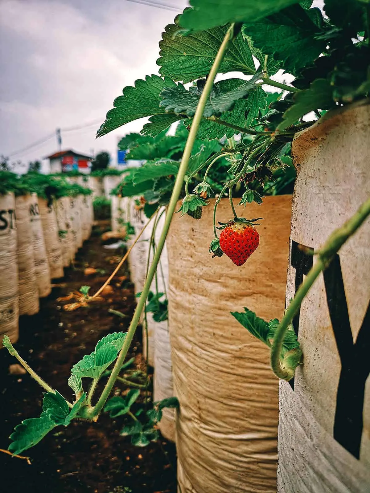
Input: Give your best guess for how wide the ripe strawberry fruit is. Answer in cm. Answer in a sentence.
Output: The real width of the ripe strawberry fruit is roughly 2.9 cm.
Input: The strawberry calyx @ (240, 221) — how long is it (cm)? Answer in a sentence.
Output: At its longest, the strawberry calyx @ (240, 221) measures roughly 3.5 cm.
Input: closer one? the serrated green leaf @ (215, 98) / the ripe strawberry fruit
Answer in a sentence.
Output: Looking at the serrated green leaf @ (215, 98) and the ripe strawberry fruit, what sits nearer the lens is the serrated green leaf.
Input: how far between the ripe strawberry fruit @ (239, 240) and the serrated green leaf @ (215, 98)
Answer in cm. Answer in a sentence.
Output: Going straight from the ripe strawberry fruit @ (239, 240) to the serrated green leaf @ (215, 98) covers 9.9 cm.
